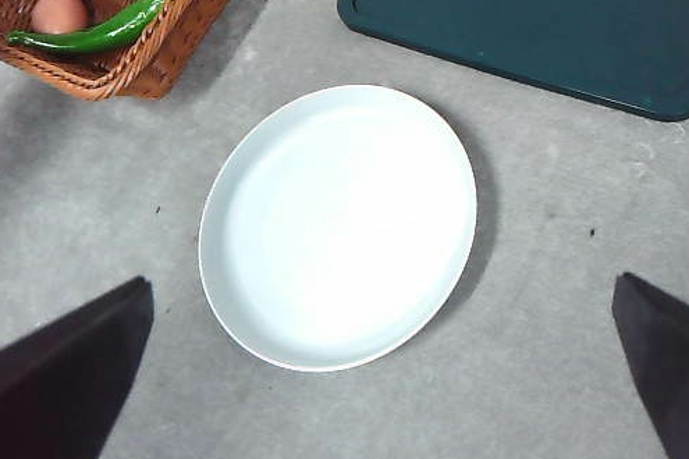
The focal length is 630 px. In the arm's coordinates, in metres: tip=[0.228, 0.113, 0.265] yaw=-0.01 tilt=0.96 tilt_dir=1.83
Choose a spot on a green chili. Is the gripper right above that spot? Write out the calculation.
Green chili: at (123, 28)
Spot straight below the gripper: (552, 437)
Offset right in the image ~ -0.279 m
Offset up in the image ~ 0.287 m
Image right, in the arm's axes = (cos(yaw), sin(yaw)) = (cos(-0.01), sin(-0.01)) = (1.000, -0.010)
Image up, in the arm's axes = (-sin(yaw), cos(yaw)) = (0.010, 1.000)
Move = offset right * image right + offset up * image up = -0.279 * (1.000, -0.010) + 0.287 * (0.010, 1.000) = (-0.276, 0.290) m
New position = tip + move = (0.228, 0.113) + (-0.276, 0.290) = (-0.048, 0.403) m
Distance to move = sqrt((-0.276)**2 + 0.290**2) = 0.400 m
Lined up (within 0.02 m)? 0.400 >= 0.02, so no
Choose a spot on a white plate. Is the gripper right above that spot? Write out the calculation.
White plate: at (338, 219)
Spot straight below the gripper: (552, 437)
Offset right in the image ~ -0.116 m
Offset up in the image ~ 0.130 m
Image right, in the arm's axes = (cos(yaw), sin(yaw)) = (cos(-0.01), sin(-0.01)) = (1.000, -0.010)
Image up, in the arm's axes = (-sin(yaw), cos(yaw)) = (0.010, 1.000)
Move = offset right * image right + offset up * image up = -0.116 * (1.000, -0.010) + 0.130 * (0.010, 1.000) = (-0.115, 0.131) m
New position = tip + move = (0.228, 0.113) + (-0.115, 0.131) = (0.113, 0.244) m
Distance to move = sqrt((-0.115)**2 + 0.131**2) = 0.174 m
Lined up (within 0.02 m)? 0.174 >= 0.02, so no
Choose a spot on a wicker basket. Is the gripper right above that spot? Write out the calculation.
Wicker basket: at (144, 68)
Spot straight below the gripper: (552, 437)
Offset right in the image ~ -0.254 m
Offset up in the image ~ 0.246 m
Image right, in the arm's axes = (cos(yaw), sin(yaw)) = (cos(-0.01), sin(-0.01)) = (1.000, -0.010)
Image up, in the arm's axes = (-sin(yaw), cos(yaw)) = (0.010, 1.000)
Move = offset right * image right + offset up * image up = -0.254 * (1.000, -0.010) + 0.246 * (0.010, 1.000) = (-0.252, 0.249) m
New position = tip + move = (0.228, 0.113) + (-0.252, 0.249) = (-0.024, 0.362) m
Distance to move = sqrt((-0.252)**2 + 0.249**2) = 0.354 m
Lined up (within 0.02 m)? 0.354 >= 0.02, so no
